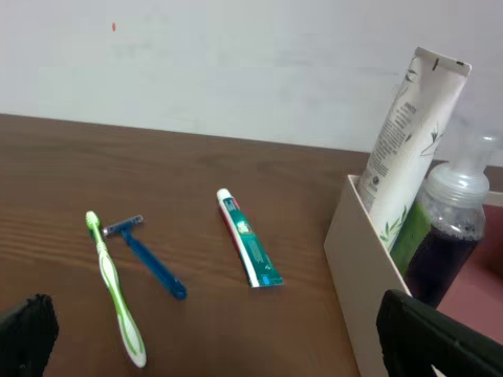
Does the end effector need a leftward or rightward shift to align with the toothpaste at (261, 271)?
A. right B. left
A. right
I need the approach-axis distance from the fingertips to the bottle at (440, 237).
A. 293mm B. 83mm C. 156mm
C. 156mm
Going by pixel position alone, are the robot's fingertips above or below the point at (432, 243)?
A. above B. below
B. below
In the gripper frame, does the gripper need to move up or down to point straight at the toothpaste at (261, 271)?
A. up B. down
B. down
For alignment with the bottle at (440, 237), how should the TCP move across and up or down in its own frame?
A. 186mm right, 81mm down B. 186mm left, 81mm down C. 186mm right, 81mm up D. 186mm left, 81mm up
A. 186mm right, 81mm down
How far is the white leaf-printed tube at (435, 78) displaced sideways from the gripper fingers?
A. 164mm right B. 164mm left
A. 164mm right
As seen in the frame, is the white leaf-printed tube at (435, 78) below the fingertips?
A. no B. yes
A. no
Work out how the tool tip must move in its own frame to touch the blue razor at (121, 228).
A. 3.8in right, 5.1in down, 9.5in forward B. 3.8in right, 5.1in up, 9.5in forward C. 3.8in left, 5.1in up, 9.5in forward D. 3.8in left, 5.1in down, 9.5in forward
D. 3.8in left, 5.1in down, 9.5in forward
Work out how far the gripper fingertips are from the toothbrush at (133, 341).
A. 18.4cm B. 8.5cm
A. 18.4cm
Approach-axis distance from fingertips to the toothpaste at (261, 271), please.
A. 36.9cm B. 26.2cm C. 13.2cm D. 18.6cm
D. 18.6cm
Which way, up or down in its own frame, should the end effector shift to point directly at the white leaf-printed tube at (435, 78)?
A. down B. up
B. up
